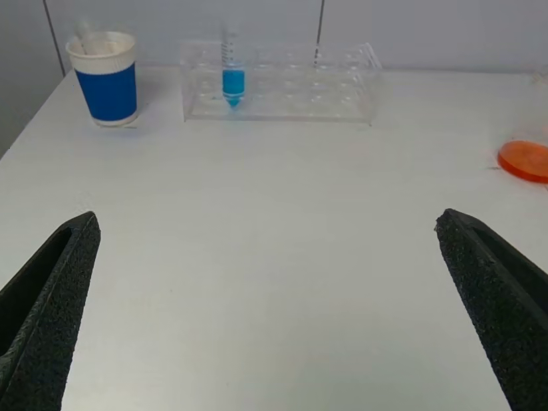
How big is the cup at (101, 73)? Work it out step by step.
Actual size ≈ 11.3 cm
Edge pixels: (100, 32), (103, 126)
Apparent size = √((103 − 100)² + (126 − 32)²) = 94 px
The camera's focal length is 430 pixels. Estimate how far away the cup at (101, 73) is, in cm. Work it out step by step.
Depth = focal length × actual size / apparent size = 430 × 11.3 / 94 = 51.7 cm
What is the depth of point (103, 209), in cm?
42.1
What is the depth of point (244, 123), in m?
0.538
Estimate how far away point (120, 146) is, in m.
0.500
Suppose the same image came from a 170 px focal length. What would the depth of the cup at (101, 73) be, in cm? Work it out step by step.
Depth = focal length × actual size / apparent size = 170 × 11.3 / 94 = 20.4 cm
